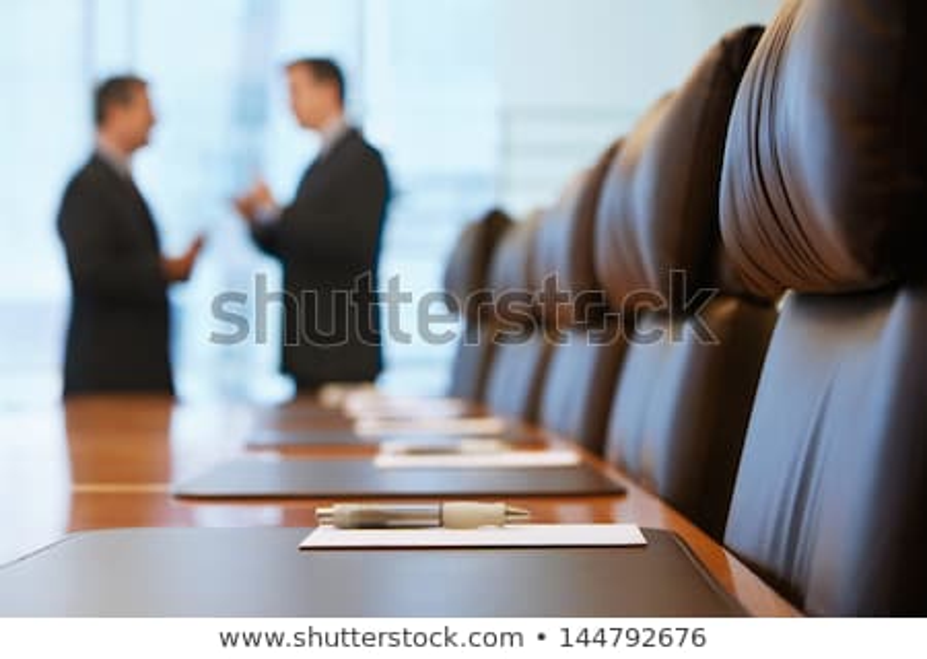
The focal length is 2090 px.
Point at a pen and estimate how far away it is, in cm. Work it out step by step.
Location: (421, 515)
Edges: (316, 515), (530, 513)
Apparent size = √((530 - 316)² + (515 - 513)²) = 214 px
True size ≈ 14.6 cm
Depth = focal length × true size / apparent size = 2090 × 14.6 / 214 = 142.6 cm
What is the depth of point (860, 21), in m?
1.29
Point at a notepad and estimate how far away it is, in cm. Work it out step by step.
Location: (481, 536)
Edges: (303, 540), (641, 536)
Apparent size = √((641 - 303)² + (540 - 536)²) = 338 px
True size ≈ 22.4 cm
Depth = focal length × true size / apparent size = 2090 × 22.4 / 338 = 138.5 cm
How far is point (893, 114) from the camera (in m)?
1.28
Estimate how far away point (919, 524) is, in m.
1.25
